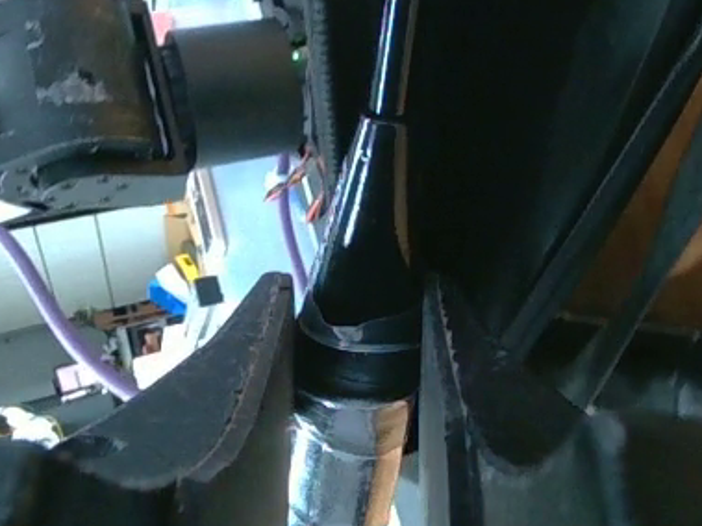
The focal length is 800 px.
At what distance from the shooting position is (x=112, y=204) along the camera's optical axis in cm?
33.0

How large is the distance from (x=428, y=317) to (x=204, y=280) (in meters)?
0.696

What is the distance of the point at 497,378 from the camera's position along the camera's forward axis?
0.094 meters

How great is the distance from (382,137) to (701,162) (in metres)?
0.071

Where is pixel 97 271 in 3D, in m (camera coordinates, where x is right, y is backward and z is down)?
(-1.296, -4.086, 0.036)

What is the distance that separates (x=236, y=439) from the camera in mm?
80

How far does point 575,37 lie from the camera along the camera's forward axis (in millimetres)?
147

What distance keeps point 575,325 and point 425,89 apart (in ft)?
0.273

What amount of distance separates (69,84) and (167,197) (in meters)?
0.069

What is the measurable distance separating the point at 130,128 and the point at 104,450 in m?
0.245

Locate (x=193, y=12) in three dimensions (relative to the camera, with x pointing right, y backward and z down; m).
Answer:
(-0.133, -0.655, -0.212)

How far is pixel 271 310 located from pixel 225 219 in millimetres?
583

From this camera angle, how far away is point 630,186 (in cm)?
15.7

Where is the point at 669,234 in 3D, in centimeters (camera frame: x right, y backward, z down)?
(6.6, -16.4, -0.6)

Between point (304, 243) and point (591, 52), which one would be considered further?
point (304, 243)

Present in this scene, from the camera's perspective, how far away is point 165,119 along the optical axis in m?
0.323

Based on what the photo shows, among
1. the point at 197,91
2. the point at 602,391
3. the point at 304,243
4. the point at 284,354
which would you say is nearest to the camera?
the point at 284,354

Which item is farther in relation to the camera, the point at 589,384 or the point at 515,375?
the point at 589,384

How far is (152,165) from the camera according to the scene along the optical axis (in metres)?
0.316

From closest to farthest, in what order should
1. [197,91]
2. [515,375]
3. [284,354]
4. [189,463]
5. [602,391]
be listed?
[189,463] < [515,375] < [284,354] < [602,391] < [197,91]

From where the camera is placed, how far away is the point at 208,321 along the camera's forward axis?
85.7 cm

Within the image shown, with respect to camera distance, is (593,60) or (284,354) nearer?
(284,354)

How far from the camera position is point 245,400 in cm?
8.9
